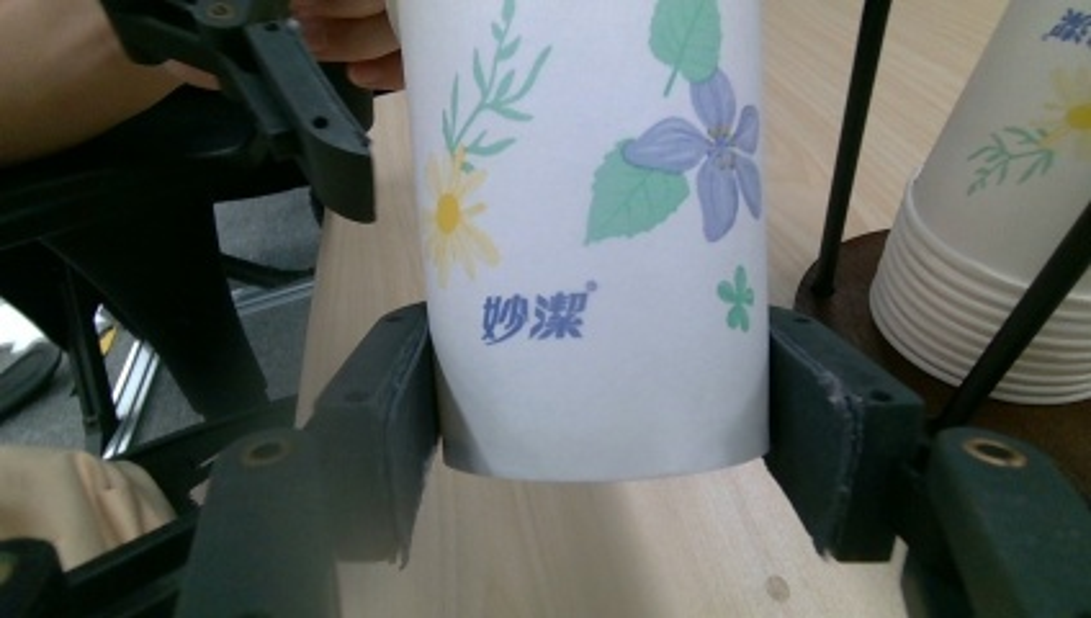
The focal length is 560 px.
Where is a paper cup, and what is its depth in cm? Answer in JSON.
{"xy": [587, 114], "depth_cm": 6.1}
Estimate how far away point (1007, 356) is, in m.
0.135
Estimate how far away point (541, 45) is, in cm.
6.1
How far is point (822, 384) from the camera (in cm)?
6.8
